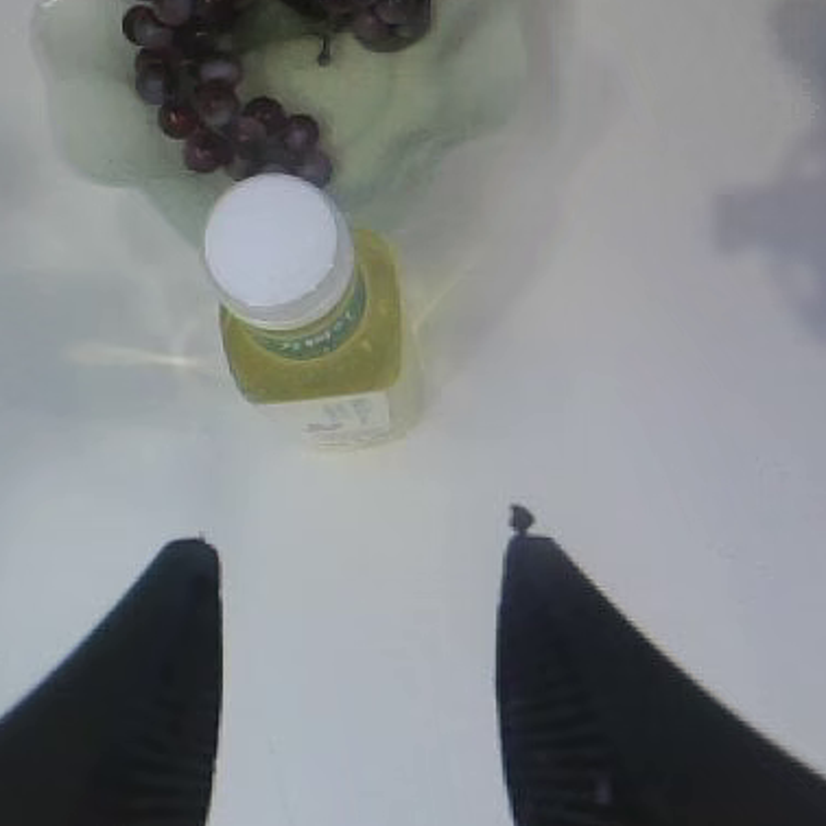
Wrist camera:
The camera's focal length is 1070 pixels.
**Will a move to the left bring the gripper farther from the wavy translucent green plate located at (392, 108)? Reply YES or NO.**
YES

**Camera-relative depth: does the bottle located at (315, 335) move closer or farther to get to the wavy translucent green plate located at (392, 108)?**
farther

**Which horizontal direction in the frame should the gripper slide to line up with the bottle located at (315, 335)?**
left

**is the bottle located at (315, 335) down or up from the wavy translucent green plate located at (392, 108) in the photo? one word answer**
down

